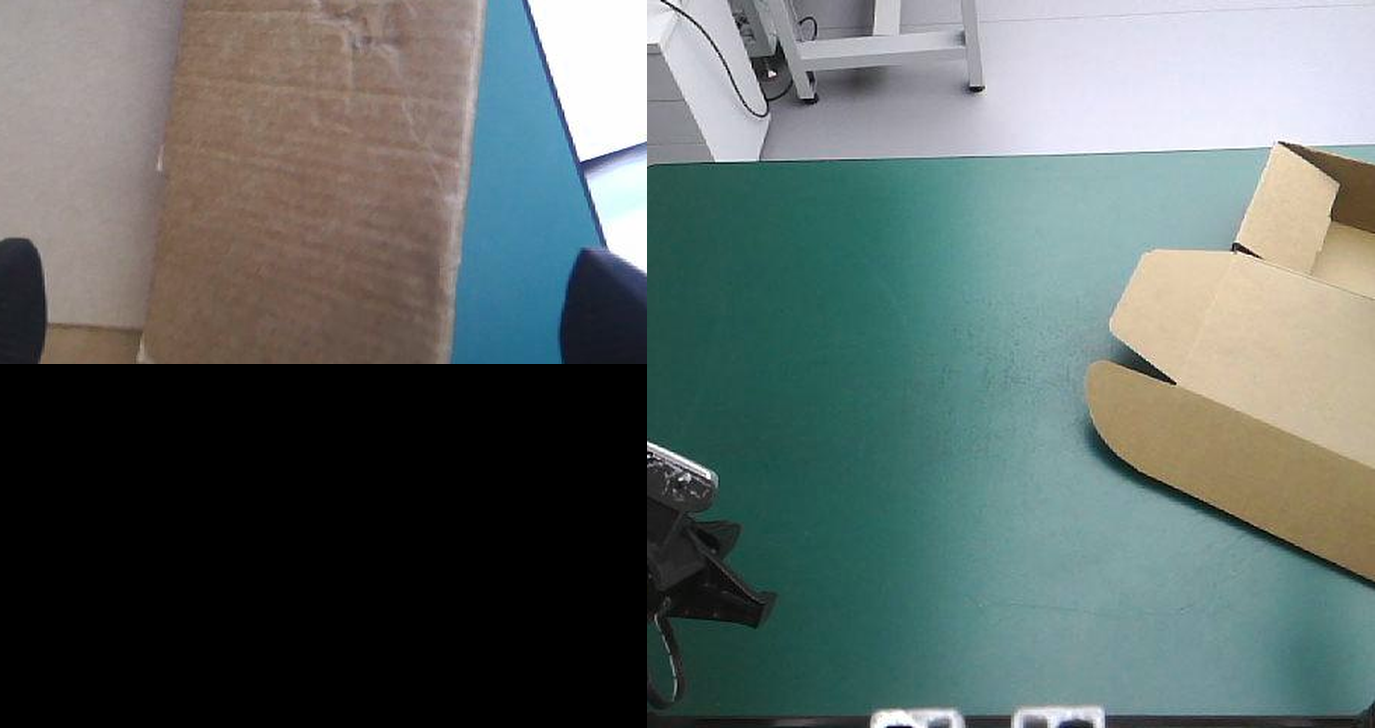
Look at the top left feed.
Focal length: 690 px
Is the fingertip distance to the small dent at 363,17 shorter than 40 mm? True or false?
False
